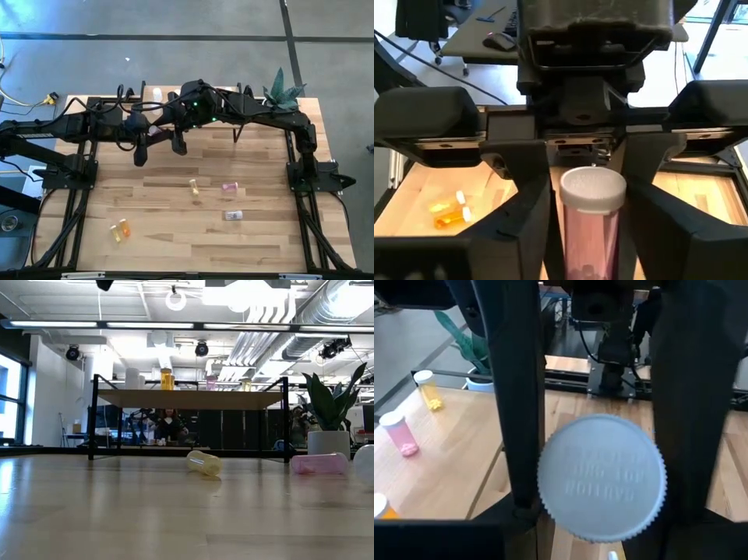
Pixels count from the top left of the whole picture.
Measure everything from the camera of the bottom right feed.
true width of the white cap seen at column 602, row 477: 3 centimetres.
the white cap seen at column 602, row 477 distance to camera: 6 centimetres.
